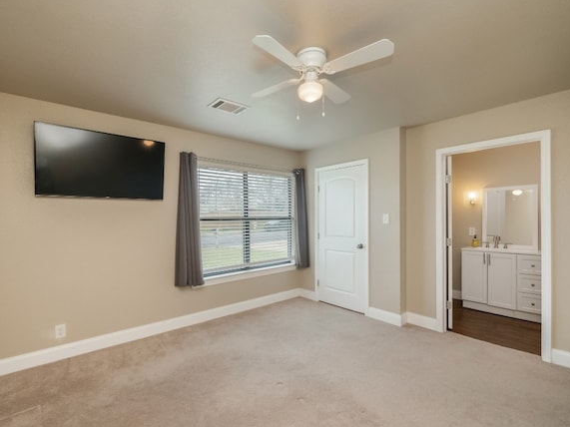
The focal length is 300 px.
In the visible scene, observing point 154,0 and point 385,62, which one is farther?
point 385,62

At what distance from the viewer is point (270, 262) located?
461 cm

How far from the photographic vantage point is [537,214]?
4188 mm

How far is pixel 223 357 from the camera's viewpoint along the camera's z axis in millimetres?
2799

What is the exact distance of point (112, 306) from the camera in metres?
3.05

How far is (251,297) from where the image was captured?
4262 millimetres

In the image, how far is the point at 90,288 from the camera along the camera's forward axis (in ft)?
9.59

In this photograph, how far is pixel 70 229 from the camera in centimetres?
281

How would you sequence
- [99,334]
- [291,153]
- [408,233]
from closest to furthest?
[99,334]
[408,233]
[291,153]

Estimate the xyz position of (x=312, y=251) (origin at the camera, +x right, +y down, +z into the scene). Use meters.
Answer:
(0.44, 0.62, 4.82)

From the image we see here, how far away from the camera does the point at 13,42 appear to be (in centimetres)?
179

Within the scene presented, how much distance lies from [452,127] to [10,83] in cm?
425

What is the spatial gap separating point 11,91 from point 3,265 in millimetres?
1511

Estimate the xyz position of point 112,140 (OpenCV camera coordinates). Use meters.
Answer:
(-1.75, -0.74, 2.93)

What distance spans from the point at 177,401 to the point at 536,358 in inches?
126

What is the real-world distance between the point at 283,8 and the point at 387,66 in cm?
98

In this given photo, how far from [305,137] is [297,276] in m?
2.27

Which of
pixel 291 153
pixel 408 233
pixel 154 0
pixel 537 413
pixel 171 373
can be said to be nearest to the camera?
pixel 154 0

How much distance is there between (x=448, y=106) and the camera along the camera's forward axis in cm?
304

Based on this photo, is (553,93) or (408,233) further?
(408,233)

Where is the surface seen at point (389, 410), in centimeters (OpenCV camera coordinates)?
(72, 136, 208)

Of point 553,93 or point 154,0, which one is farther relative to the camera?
point 553,93

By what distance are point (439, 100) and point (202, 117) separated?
2373 mm
